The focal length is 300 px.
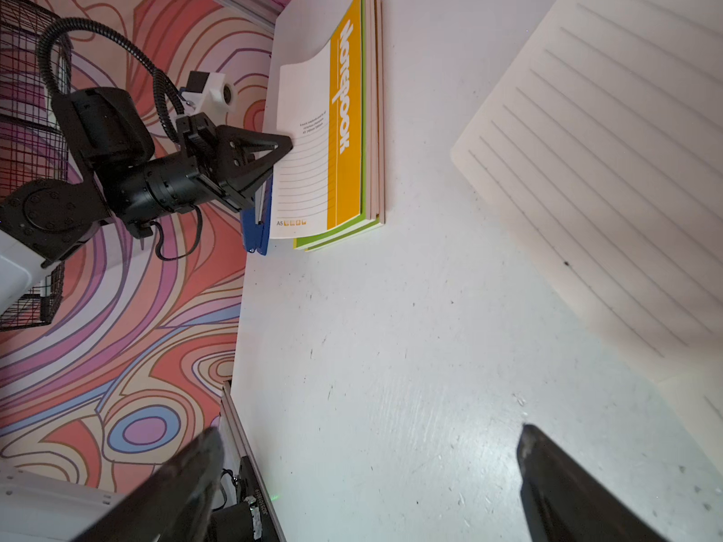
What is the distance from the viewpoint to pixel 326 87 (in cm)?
33.7

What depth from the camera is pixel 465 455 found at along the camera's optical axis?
0.190m

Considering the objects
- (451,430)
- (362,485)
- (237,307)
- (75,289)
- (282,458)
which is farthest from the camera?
(237,307)

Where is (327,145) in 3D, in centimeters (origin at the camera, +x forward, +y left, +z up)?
(32.1, 3.5, 12.3)

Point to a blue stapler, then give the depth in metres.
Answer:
(255, 230), 0.518 metres

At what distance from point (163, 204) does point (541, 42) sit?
14.87 inches

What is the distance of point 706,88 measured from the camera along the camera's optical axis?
0.365 ft

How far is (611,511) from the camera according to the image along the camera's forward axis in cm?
6.0

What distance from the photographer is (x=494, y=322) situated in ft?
0.592

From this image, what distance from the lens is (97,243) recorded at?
1.788 feet

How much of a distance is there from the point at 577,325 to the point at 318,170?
0.881 feet

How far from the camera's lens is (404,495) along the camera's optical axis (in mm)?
230

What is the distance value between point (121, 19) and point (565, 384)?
74.6 cm

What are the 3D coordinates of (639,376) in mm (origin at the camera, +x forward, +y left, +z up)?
(125, -119, -42)

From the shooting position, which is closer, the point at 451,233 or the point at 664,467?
the point at 664,467

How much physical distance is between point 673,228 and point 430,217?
0.441 feet

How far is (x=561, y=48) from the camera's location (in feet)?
0.513

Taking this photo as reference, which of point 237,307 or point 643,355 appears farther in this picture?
point 237,307
